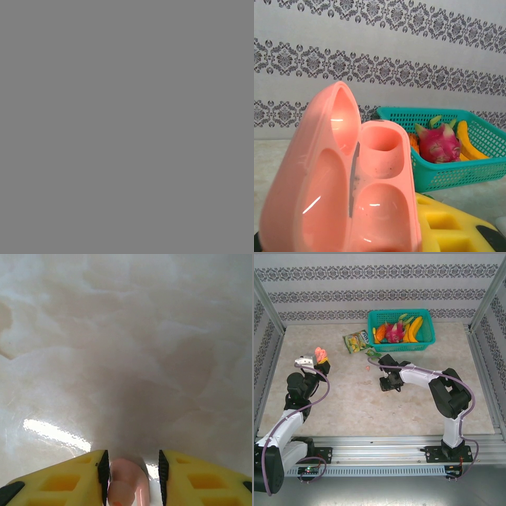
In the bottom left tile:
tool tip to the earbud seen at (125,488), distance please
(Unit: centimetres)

roughly 1.2 centimetres

